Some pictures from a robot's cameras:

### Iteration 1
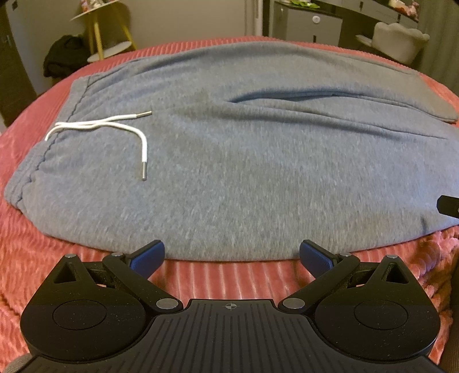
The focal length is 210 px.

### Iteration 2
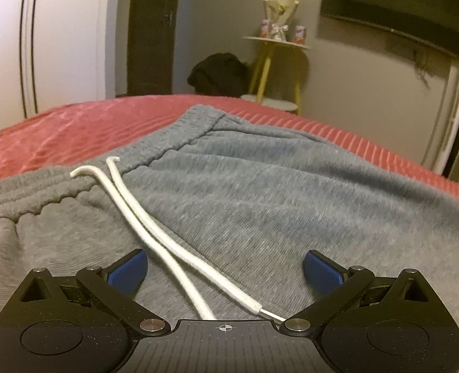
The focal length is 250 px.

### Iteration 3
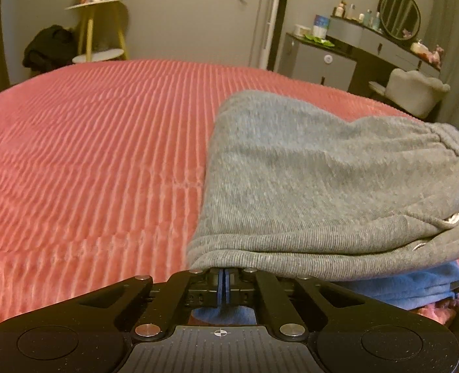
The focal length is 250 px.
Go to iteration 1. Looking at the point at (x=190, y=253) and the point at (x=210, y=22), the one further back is the point at (x=210, y=22).
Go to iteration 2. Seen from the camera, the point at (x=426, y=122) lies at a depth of 51 inches.
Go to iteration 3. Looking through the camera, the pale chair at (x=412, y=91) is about 48 inches away.
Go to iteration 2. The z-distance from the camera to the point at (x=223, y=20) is 74 inches.
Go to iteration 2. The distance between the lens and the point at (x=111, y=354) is 2 inches.
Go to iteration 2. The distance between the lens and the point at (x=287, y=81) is 71 inches.
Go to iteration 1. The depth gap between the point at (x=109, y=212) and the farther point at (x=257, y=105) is 4 inches.
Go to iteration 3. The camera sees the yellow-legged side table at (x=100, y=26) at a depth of 59 inches.
